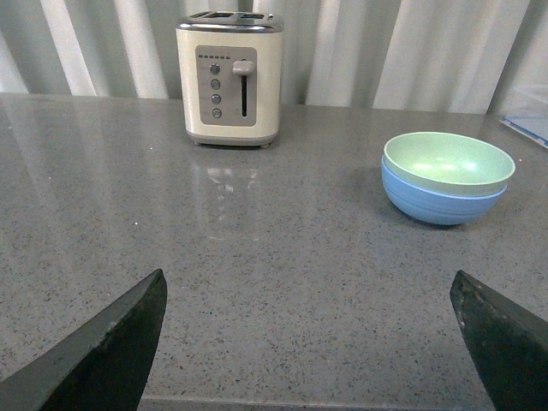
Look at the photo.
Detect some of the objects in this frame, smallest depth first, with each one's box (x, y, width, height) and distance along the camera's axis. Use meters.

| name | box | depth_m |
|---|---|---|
| blue bowl | [382, 156, 125, 69] | 0.359 |
| green bowl | [384, 132, 131, 65] | 0.442 |
| cream toaster | [176, 11, 107, 135] | 0.471 |

